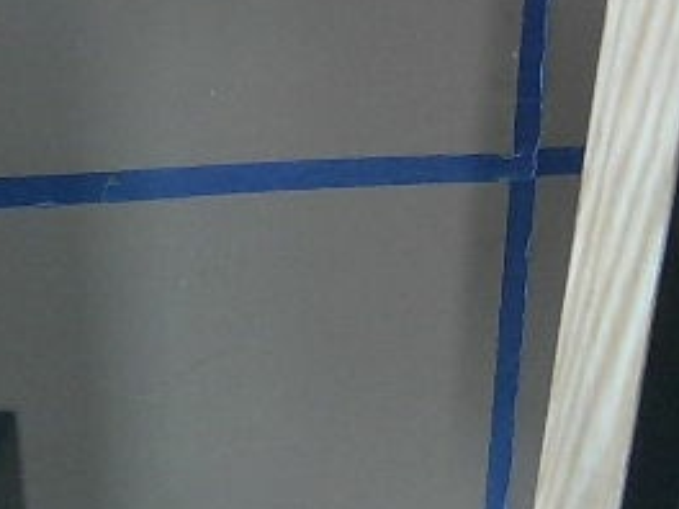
- So how far away from us is the surface at (597, 181) in this picture? Measure in cm. Just the number.
= 22.1
- Work out how far the surface at (333, 206) is from the camera's viewpoint. Measure in cm. Just the number.
= 39.5
- The surface at (358, 122) — depth? Measure in cm. Just the number.
= 38.8
- Depth estimate for the surface at (446, 276), please. Measure in cm. Just the number.
= 41.6
- Calculate the distance from the surface at (160, 407) to the surface at (333, 206). Measure in cm. Just the number.
= 8.7
- What distance separates the surface at (50, 224) from the camera? Measure in cm. Just the number.
= 36.9
- I'd like to know the distance between the surface at (50, 224) and the surface at (597, 181). Measure in cm. Just the number.
= 20.1
- How far away does the surface at (160, 407) sit from the point where this was shot? Measure in cm. Just the number.
= 40.0
